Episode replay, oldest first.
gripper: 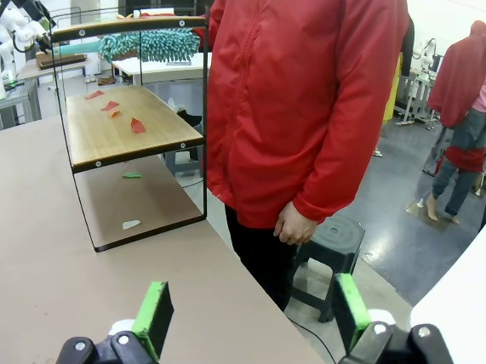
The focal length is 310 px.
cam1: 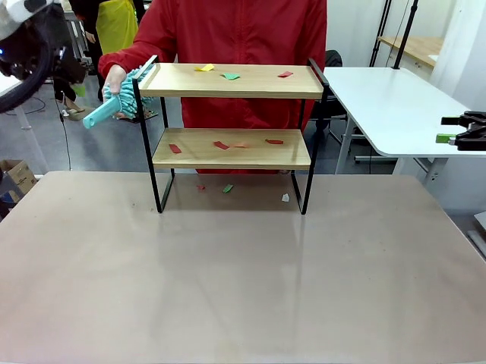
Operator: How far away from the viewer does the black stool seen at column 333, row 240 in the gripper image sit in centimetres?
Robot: 121 cm
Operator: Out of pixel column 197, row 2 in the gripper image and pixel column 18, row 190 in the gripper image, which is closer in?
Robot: Pixel column 18, row 190 in the gripper image
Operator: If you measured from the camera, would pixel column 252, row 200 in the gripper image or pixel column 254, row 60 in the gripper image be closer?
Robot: Pixel column 254, row 60 in the gripper image
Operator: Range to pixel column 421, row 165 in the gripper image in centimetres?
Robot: 301 cm
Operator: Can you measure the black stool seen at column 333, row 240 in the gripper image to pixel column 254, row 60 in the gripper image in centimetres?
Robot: 89 cm
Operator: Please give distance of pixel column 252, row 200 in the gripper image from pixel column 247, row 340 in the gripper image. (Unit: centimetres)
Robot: 34 cm
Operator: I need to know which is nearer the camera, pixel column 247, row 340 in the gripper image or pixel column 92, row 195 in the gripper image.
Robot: Pixel column 247, row 340 in the gripper image
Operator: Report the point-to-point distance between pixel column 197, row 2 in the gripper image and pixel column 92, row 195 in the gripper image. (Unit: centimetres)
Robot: 756 cm
